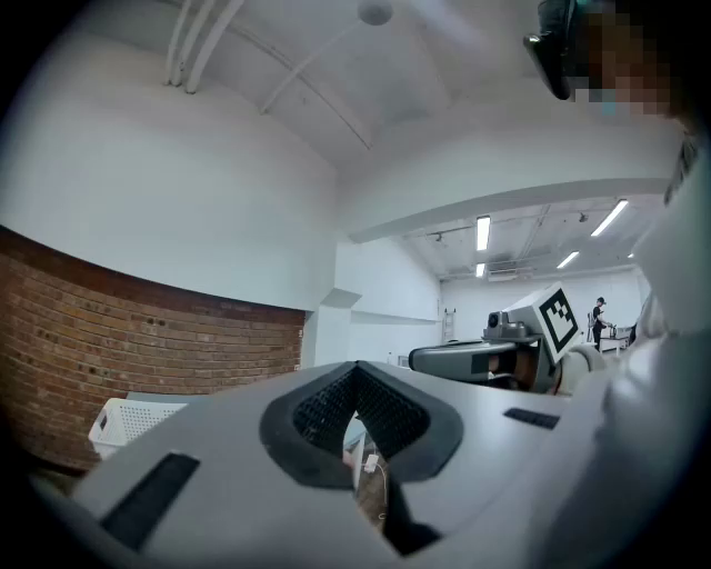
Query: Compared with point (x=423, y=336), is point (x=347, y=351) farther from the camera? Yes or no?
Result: No
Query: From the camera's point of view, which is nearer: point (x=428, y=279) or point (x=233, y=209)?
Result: point (x=233, y=209)
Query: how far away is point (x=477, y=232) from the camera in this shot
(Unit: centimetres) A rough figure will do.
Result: 245
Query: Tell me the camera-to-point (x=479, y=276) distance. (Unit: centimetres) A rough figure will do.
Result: 466
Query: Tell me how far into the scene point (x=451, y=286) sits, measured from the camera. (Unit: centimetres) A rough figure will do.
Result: 604
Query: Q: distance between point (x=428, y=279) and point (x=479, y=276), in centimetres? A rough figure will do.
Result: 179
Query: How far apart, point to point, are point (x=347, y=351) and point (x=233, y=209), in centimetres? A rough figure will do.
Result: 153
